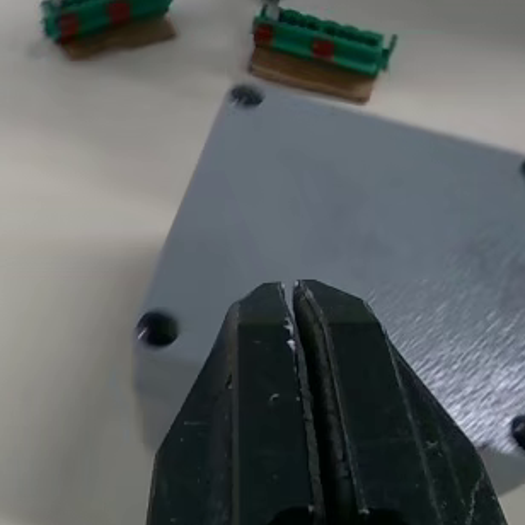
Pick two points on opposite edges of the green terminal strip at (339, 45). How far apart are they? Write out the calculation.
Real size ≈ 5.1 cm
Edges: (253, 23), (390, 58)
Size in pixels = √((390 - 253)² + (58 - 23)²) = 141 px
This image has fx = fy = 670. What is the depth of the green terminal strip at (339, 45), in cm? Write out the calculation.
Depth = focal length × real size / size in pixels = 670 × 5.1 / 141 = 24.2 cm
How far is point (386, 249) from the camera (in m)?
0.131
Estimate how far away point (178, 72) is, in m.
0.242
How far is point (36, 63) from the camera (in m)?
0.239
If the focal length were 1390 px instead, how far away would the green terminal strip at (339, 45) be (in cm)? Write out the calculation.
Depth = focal length × real size / size in pixels = 1390 × 5.1 / 141 = 50.3 cm
